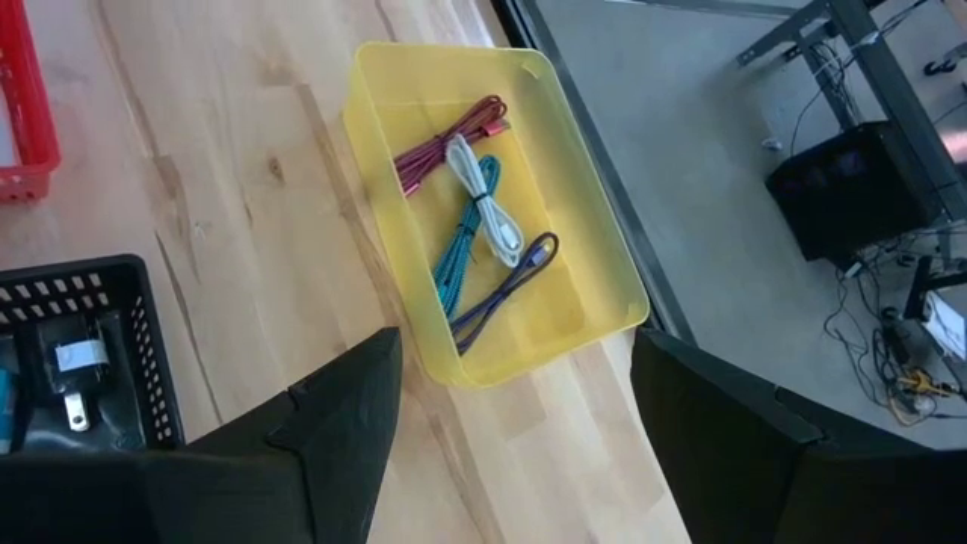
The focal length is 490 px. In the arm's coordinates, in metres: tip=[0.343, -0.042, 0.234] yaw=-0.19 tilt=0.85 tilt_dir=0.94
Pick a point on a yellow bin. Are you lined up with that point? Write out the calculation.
Yellow bin: at (417, 83)
Going straight down, the gripper lands at: (329, 429)
Offset right in the picture ≈ 0.034 m
Offset up in the picture ≈ 0.276 m
Picture right, in the arm's axes = (cos(yaw), sin(yaw)) = (cos(-0.19), sin(-0.19)) = (0.982, -0.189)
Picture up, in the arm's axes = (-sin(yaw), cos(yaw)) = (0.189, 0.982)
Move = offset right * picture right + offset up * picture up = 0.034 * (0.982, -0.189) + 0.276 * (0.189, 0.982) = (0.086, 0.265) m
New position = tip + move = (0.343, -0.042) + (0.086, 0.265) = (0.429, 0.223) m
Length of the move = sqrt(0.086^2 + 0.265^2) = 0.279 m
Lined up (within 0.02 m)? 0.279 >= 0.02, so no
